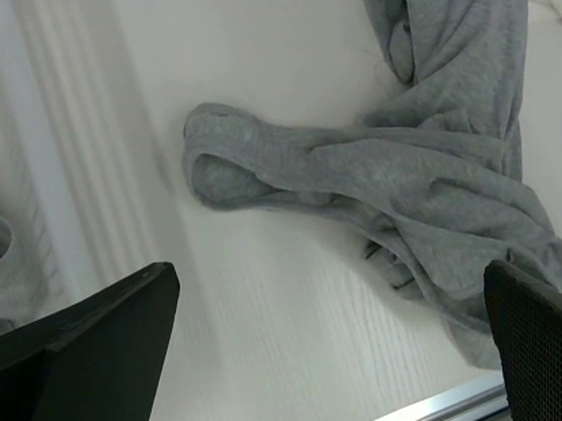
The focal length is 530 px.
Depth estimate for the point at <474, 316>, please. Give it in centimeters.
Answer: 35.0 centimeters, roughly.
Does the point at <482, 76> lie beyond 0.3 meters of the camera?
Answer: Yes
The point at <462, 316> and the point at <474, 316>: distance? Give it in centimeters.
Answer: Roughly 1.0 centimeters.
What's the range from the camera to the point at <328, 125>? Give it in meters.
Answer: I'd estimate 0.394 meters.
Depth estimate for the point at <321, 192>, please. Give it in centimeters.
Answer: Roughly 35.4 centimeters from the viewpoint.
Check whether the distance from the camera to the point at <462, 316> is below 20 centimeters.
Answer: No
